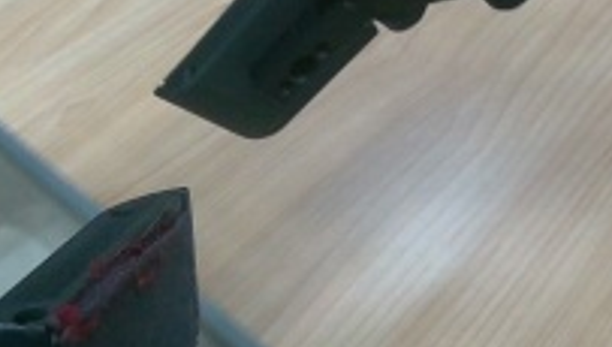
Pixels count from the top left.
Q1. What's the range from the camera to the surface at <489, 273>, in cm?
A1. 25cm.

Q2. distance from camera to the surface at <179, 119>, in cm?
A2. 33cm.

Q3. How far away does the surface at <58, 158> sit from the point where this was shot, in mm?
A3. 326mm.

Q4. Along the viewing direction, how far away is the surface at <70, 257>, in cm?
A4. 8cm.

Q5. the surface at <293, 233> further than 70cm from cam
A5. No.

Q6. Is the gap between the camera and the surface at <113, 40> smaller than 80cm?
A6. Yes.

